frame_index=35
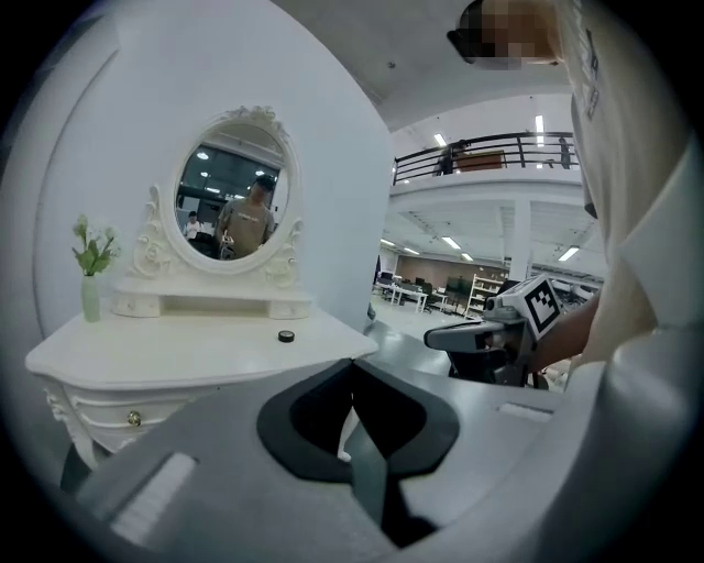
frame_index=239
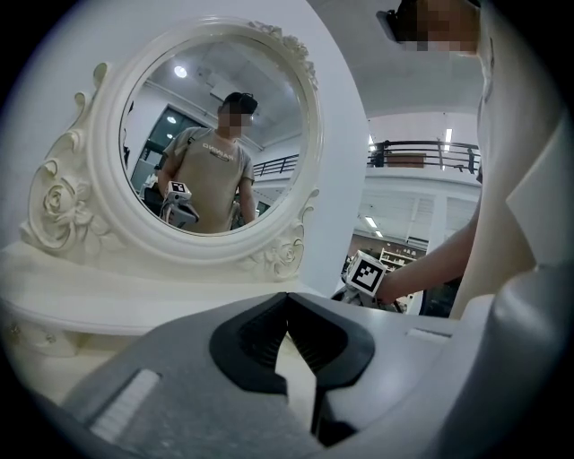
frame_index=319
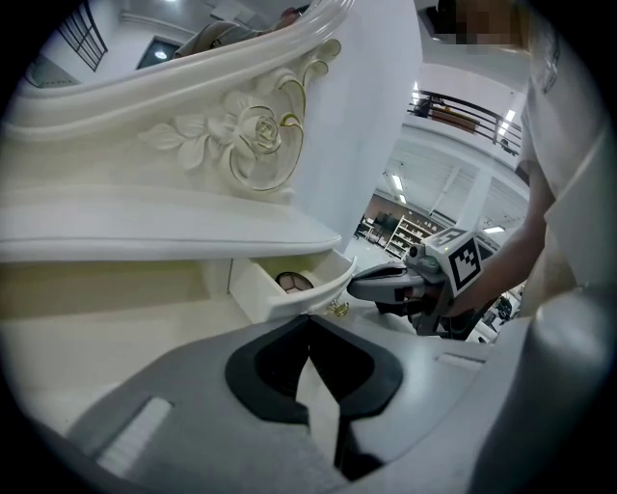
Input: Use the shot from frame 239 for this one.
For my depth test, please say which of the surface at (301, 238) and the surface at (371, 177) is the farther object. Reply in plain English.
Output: The surface at (371, 177), it's more distant.
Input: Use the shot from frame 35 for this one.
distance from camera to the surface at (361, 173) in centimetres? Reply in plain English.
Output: Looks like 90.9cm.
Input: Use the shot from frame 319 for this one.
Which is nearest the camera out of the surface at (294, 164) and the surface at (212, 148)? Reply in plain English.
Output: It looks like the surface at (212, 148) is nearer.
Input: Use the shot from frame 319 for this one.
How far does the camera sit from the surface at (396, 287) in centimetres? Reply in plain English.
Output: The surface at (396, 287) sits about 16.8cm away.
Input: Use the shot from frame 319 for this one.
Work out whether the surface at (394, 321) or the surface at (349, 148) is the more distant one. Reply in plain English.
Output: The surface at (349, 148) is more distant.
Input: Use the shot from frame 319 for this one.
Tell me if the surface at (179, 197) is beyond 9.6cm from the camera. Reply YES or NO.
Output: YES
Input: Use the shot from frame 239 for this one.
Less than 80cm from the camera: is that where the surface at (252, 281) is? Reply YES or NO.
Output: YES
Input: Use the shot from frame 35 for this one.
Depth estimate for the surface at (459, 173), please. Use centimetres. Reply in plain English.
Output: I'd estimate 219.8cm.
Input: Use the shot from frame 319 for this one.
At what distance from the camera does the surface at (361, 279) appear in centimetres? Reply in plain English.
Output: Roughly 20.4cm from the viewpoint.
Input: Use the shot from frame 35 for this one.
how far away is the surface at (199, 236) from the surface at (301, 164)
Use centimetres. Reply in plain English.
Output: Just about 53.3cm.
